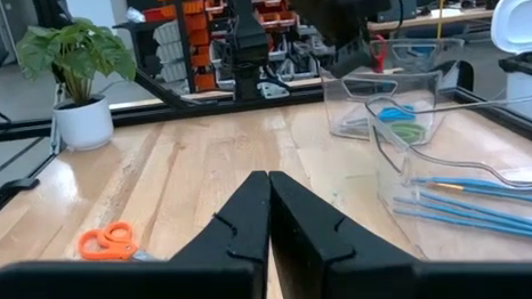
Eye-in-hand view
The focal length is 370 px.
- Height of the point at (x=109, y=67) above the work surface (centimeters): 14
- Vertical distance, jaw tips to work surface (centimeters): 19
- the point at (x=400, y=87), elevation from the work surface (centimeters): 9
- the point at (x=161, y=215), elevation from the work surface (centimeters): 0
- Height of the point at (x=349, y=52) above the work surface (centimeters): 15
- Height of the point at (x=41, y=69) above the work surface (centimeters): 16
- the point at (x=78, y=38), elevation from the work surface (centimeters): 20
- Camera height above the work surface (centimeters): 25
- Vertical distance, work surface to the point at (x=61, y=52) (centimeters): 18
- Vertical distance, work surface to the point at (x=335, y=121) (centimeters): 3
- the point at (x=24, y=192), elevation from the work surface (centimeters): 0
